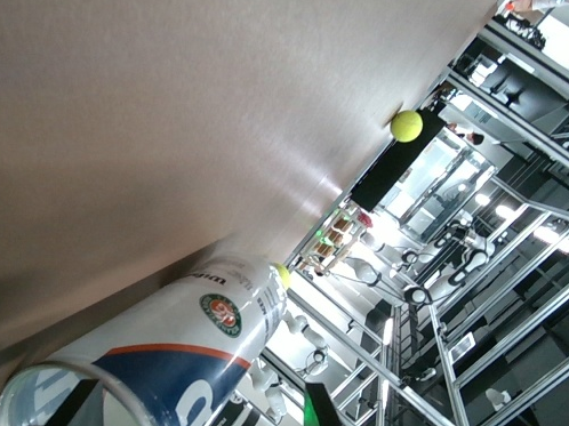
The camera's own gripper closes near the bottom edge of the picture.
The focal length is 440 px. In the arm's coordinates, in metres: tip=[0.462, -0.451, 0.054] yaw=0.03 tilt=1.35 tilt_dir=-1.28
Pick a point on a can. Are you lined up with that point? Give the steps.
Can: pixel (173, 356)
Spot straight below the gripper: (166, 381)
Gap right in the image ≈ 0.008 m
Gap up in the image ≈ -0.009 m, after correcting for the viewing angle (in raw pixels, the point is above the landing spot)
Image right, in the arm's axes = (cos(yaw), sin(yaw)) = (cos(0.03), sin(0.03)) = (1.000, 0.030)
Image up, in the arm's axes = (-sin(yaw), cos(yaw)) = (-0.030, 1.000)
Move = gap right · image right + gap up · image up = 0.008 · (1.000, 0.030) + (-0.009) · (-0.030, 1.000) = (0.008, -0.009) m
Goal = tip + move = (0.462, -0.451) + (0.008, -0.009) = (0.470, -0.460) m
Distance to move = √(0.008² + (-0.009)²) = 0.012 m
Lined up (within 0.02 m)? 0.012 < 0.02, so yes
